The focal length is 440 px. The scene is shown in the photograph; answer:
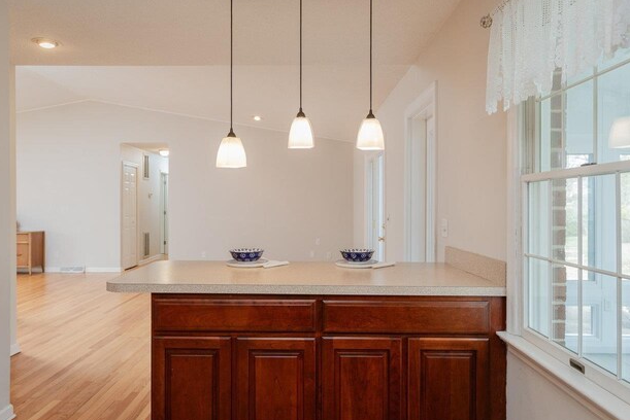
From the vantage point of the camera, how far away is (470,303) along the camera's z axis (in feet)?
6.08

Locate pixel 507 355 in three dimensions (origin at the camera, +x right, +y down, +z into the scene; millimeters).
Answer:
(810, 613, 1829)

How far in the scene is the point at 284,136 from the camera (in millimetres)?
8390

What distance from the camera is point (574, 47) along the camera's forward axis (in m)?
1.19

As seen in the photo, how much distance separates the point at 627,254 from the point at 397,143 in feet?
9.78

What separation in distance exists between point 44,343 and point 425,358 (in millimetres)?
3543

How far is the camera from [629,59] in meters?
1.13

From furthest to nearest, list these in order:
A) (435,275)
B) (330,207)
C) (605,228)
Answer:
(330,207) → (435,275) → (605,228)

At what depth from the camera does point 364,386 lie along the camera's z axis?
6.17 ft

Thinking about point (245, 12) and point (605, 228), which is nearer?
point (605, 228)

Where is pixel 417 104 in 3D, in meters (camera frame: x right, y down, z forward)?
(0.76, -0.78, 3.24)

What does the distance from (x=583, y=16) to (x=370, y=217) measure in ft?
19.3

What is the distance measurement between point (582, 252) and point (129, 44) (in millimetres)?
2994

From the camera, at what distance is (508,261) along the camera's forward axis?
179cm

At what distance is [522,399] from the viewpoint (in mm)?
1715

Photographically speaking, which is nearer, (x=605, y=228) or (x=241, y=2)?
(x=605, y=228)

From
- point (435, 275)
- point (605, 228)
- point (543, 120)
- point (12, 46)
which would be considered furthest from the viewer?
point (12, 46)

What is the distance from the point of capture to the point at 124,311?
16.7 ft

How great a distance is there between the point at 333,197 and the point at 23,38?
237 inches

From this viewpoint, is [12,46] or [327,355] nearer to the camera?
[327,355]

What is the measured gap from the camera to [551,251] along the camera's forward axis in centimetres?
157

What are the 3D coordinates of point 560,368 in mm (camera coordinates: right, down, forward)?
(814, 525, 1441)

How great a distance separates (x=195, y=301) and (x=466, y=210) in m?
1.40
